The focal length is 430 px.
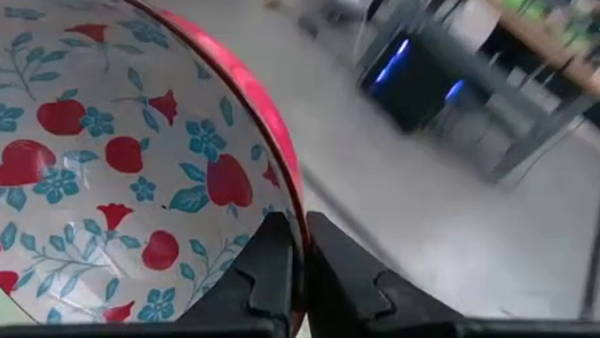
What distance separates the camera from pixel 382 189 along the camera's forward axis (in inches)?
93.23

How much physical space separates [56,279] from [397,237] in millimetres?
2099

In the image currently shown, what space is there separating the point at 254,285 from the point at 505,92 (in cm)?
315.1

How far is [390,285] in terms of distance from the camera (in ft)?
0.228

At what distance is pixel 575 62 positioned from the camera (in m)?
2.581

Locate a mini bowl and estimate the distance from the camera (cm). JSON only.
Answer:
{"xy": [90, 169], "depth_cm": 14.9}

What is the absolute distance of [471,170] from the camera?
9.900 ft

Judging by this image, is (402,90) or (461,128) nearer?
(402,90)

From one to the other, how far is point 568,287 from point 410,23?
183.4cm

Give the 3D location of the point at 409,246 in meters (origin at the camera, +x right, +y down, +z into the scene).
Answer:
(0.517, 0.370, 2.145)

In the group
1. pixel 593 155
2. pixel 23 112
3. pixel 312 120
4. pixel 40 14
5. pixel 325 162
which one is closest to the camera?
pixel 40 14

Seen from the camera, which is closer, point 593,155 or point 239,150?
point 239,150

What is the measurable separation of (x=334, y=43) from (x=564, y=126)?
1.612 metres

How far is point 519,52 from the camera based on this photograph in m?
3.069

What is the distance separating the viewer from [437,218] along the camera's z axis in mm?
2429

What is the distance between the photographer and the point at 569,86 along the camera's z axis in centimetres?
277.8

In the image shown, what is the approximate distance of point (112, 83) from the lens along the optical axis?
5.14 inches

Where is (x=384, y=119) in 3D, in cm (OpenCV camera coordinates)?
(54.5, -32.7, 291.0)
